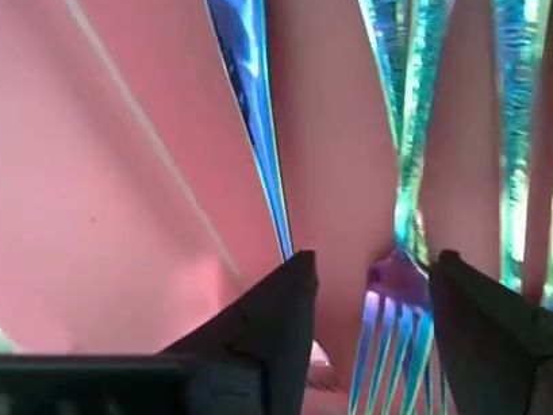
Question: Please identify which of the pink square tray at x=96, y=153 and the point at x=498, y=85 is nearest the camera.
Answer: The point at x=498, y=85 is nearer.

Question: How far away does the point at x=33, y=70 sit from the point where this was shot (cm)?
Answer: 14.0 cm or so.

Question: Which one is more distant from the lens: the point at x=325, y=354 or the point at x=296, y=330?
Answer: That would be the point at x=325, y=354.

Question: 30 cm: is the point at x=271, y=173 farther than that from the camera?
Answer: no

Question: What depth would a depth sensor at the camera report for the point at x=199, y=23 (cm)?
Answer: The point at x=199, y=23 sits about 11.7 cm away.

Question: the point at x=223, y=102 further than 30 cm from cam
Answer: no

